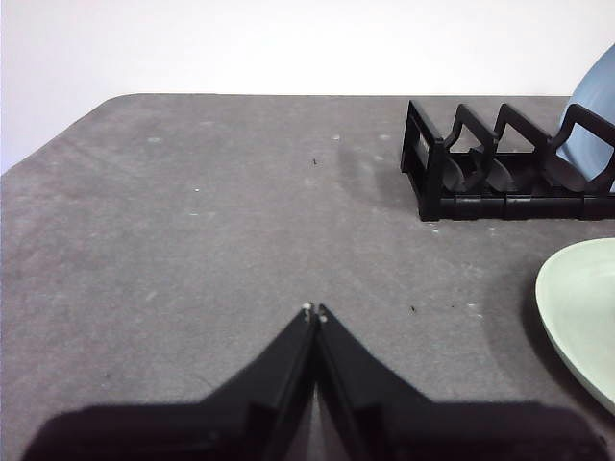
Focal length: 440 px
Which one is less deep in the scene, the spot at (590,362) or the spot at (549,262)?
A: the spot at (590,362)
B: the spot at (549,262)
A
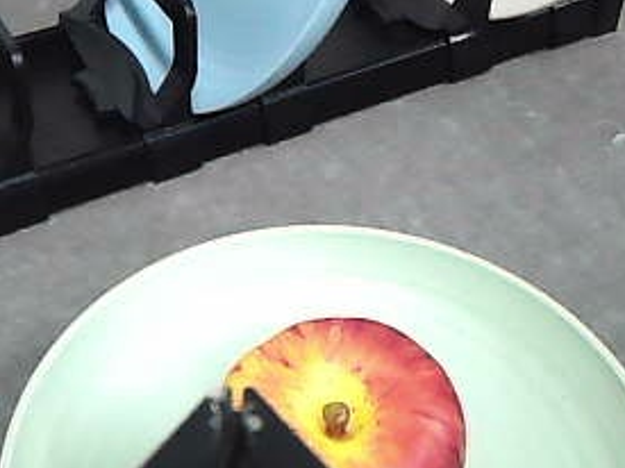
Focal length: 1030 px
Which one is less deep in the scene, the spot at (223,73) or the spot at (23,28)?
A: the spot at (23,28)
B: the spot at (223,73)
B
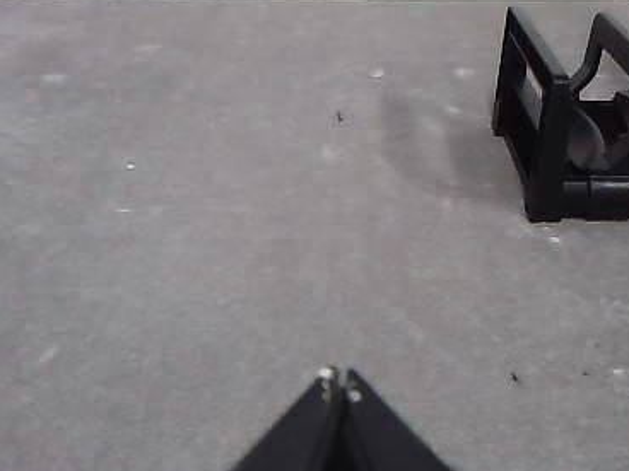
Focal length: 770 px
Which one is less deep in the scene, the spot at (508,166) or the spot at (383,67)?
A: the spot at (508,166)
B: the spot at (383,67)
A
